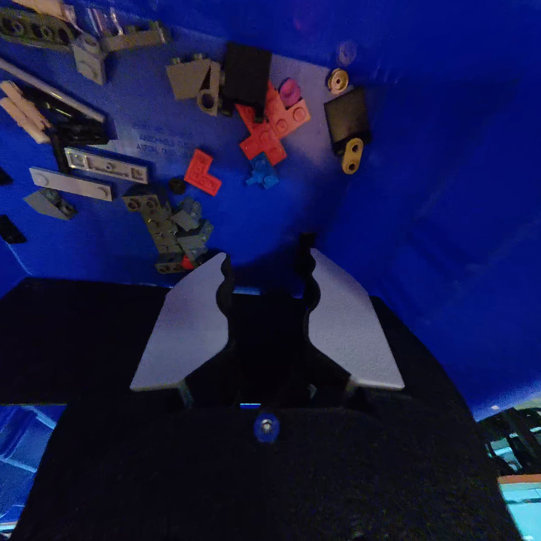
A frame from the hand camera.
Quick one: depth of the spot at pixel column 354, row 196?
11.6 centimeters
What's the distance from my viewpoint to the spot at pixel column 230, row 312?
15.5 centimeters
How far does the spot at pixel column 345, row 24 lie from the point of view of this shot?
6.1 centimeters
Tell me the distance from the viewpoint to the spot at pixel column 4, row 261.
13.4 centimeters
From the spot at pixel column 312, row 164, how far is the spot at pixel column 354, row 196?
2.7 centimeters
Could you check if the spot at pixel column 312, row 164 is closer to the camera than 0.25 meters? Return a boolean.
True
